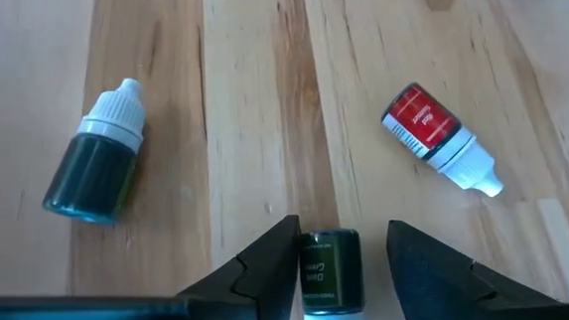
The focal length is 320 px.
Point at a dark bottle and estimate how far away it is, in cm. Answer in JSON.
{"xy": [86, 191], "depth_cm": 9.2}
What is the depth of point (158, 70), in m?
0.124
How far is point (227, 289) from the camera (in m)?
0.061
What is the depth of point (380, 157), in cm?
12.2
